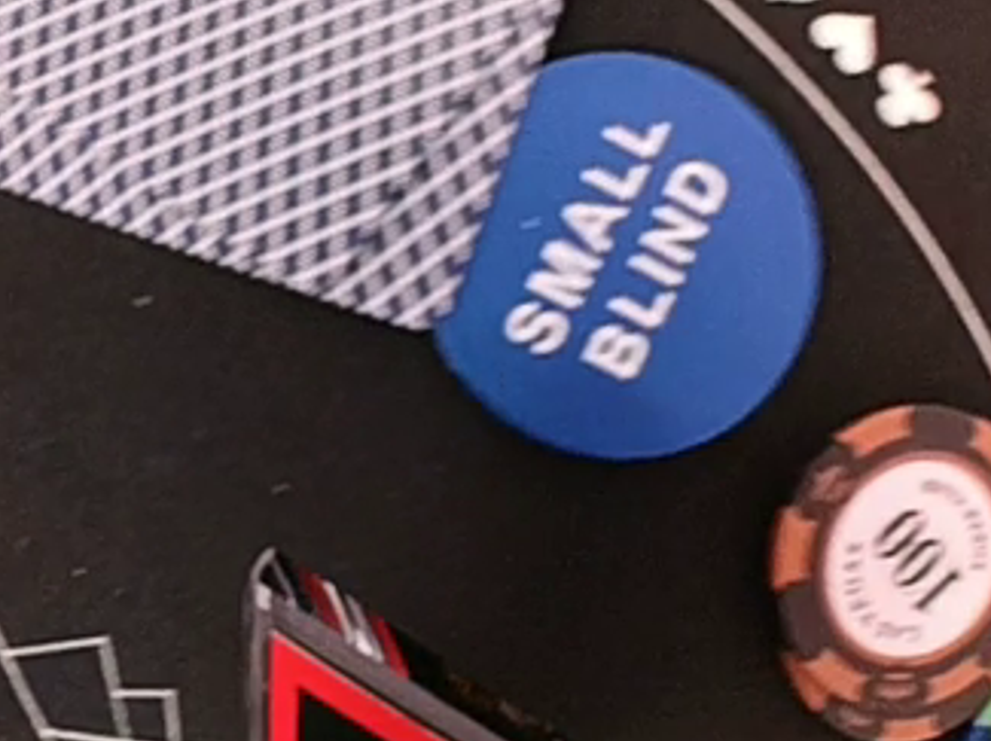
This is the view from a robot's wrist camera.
Q: Say the depth of the blue disc at pixel (641, 285). Reply in plain English.
A: I'd say 121 mm.
Q: Would you mind estimating how wide the blue disc at pixel (641, 285) is? Reply in plain English.
A: Roughly 41 mm.
